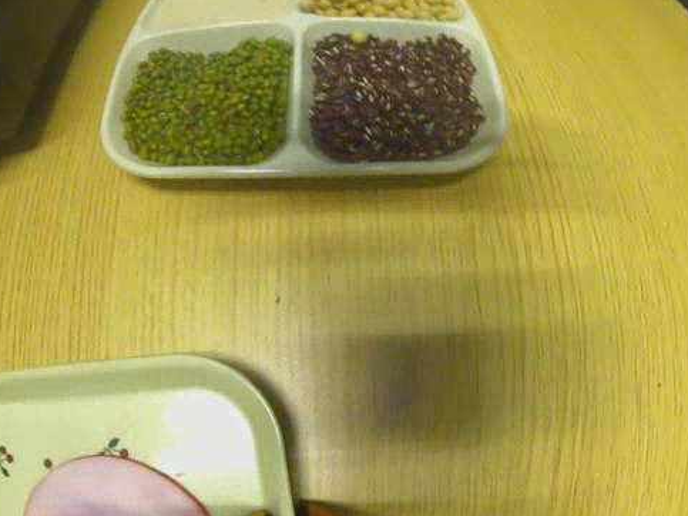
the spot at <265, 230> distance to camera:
15.3 cm
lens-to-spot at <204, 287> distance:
14.6 cm
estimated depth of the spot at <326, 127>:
15.4 cm
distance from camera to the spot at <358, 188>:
15.8 cm
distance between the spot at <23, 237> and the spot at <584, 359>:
22.0 cm
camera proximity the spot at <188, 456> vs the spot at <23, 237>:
the spot at <188, 456>
